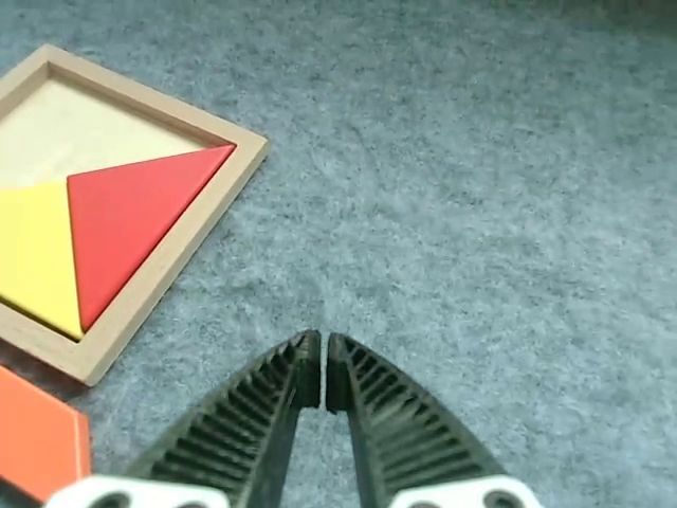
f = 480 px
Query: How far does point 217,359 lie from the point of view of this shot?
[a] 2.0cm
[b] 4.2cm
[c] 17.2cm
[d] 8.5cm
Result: [c] 17.2cm
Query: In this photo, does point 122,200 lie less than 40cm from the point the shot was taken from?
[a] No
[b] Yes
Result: [b] Yes
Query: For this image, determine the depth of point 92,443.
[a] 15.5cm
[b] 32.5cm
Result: [a] 15.5cm
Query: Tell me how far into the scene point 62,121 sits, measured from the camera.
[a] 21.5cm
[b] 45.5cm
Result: [a] 21.5cm
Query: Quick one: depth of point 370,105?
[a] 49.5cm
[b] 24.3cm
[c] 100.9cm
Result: [b] 24.3cm
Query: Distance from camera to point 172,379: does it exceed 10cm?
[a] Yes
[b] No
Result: [a] Yes
